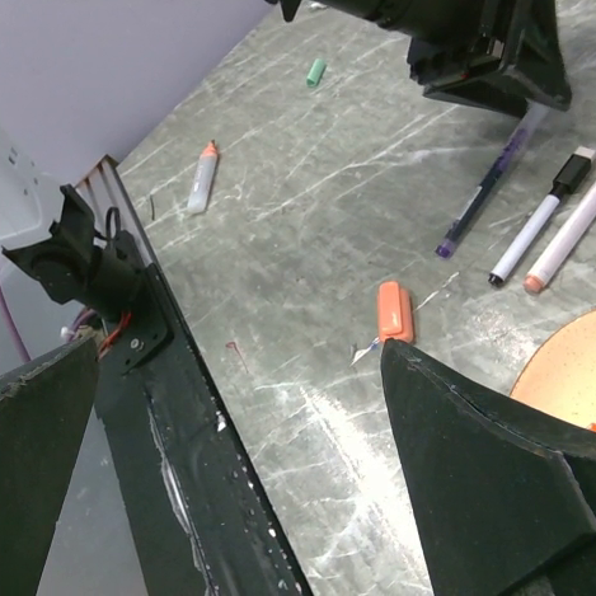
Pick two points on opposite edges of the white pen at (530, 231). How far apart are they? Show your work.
True size ≈ 11.3 cm
Edges: (492, 285), (590, 149)
Size in the image = √((590 − 492)² + (285 − 149)²) = 168 px
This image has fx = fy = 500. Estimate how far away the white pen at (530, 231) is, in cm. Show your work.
Distance from the camera = focal length × true size / size in the image = 500 × 11.3 / 168 = 33.6 cm
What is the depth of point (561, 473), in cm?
6.0
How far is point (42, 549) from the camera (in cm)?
11.3
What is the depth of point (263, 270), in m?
0.47
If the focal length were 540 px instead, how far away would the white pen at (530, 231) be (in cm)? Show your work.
Distance from the camera = focal length × true size / size in the image = 540 × 11.3 / 168 = 36.3 cm
